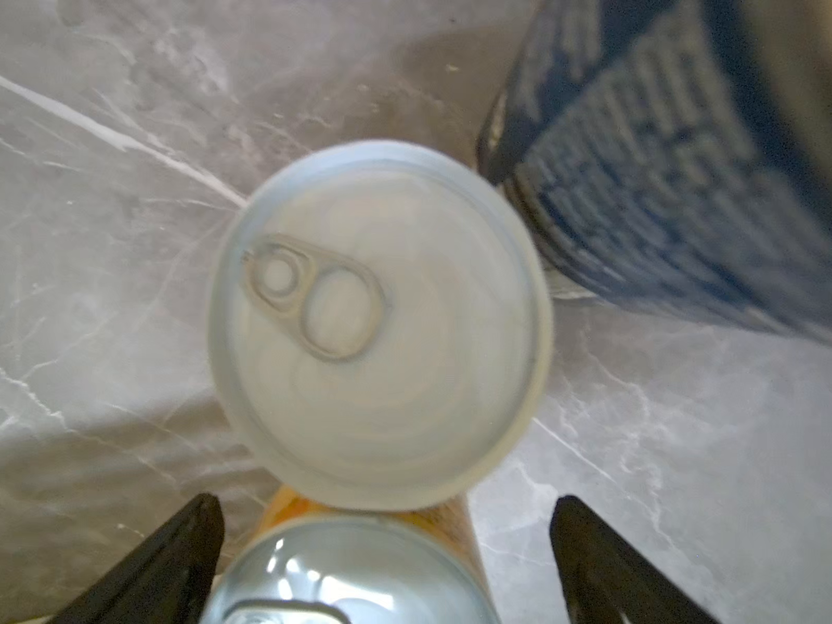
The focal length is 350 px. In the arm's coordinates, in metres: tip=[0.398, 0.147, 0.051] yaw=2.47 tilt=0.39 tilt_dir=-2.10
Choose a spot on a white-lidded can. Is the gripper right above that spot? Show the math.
White-lidded can: at (377, 324)
Going straight down, the gripper lands at: (382, 514)
Gap right in the picture ≈ -0.001 m
Gap up in the picture ≈ 0.049 m
Picture right, in the arm's axes = (cos(yaw), sin(yaw)) = (cos(2.47), sin(2.47)) = (-0.783, 0.622)
Picture up, in the arm's axes = (-sin(yaw), cos(yaw)) = (-0.622, -0.783)
Move = gap right · picture right + gap up · picture up = -0.001 · (-0.783, 0.622) + 0.049 · (-0.622, -0.783) = (-0.030, -0.039) m
Goal = tip + move = (0.398, 0.147) + (-0.030, -0.039) = (0.368, 0.108) m
Length of the move = √((-0.030)² + (-0.039)²) = 0.049 m
Lined up (within 0.02 m)? 0.049 ≥ 0.02, so no
